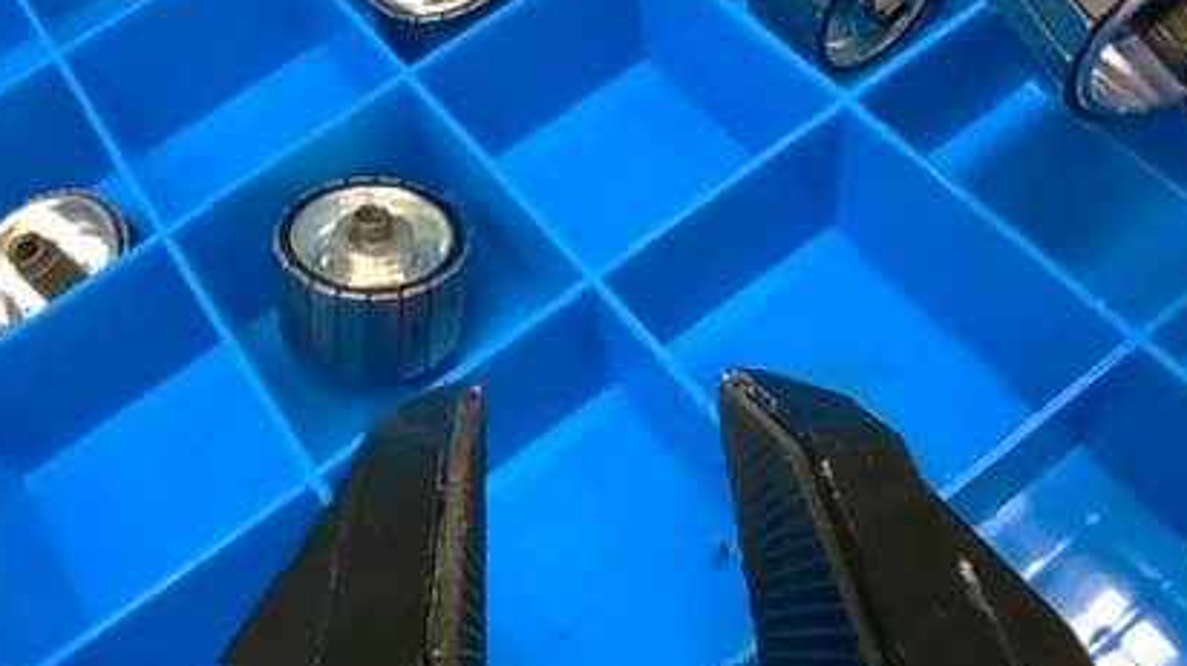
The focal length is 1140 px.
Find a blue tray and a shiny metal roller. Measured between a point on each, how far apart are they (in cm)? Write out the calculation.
Blue tray: pixel (1133, 335), depth ≈ 15.2 cm
Shiny metal roller: pixel (370, 249), depth ≈ 19.7 cm
Offset across the image ≈ 10.9 cm
Depth offset = 19.7 - 15.2 = 4.5 cm
Total distance = √(offset across the image² + depth offset²) = √(10.9² + 4.5²) = 11.8 cm
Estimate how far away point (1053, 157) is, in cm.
20.6
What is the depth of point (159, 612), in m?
0.166
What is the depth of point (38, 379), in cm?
20.0
